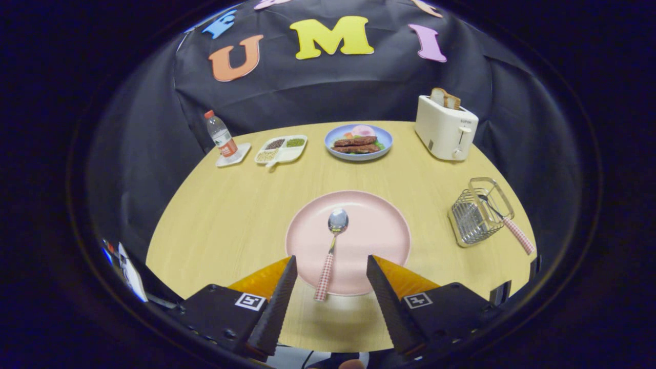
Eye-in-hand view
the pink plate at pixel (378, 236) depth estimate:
26.0 centimetres
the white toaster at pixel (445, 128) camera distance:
31.2 centimetres
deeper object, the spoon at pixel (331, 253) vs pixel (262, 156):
pixel (262, 156)
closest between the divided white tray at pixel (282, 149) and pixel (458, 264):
pixel (458, 264)
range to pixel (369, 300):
18.1 centimetres
